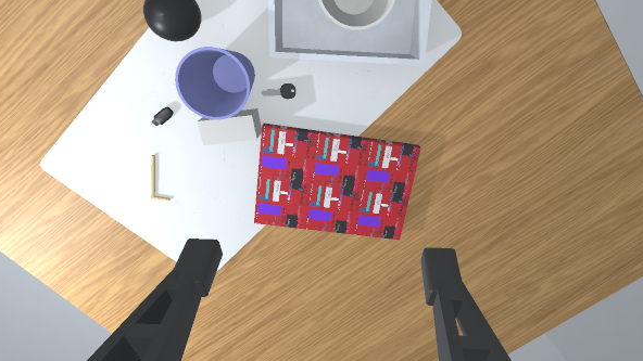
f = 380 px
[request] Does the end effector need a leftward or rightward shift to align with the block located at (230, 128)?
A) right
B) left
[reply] B
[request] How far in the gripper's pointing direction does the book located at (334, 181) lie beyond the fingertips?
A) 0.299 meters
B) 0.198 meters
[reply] A
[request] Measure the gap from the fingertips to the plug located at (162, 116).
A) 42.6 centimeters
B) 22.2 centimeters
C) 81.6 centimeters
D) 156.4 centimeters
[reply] A
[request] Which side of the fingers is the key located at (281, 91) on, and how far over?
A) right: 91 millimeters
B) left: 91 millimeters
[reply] B
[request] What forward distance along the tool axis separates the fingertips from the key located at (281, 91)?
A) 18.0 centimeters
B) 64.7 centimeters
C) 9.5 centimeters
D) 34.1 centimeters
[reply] D
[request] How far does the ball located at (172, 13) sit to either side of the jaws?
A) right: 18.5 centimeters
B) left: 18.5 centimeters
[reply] B
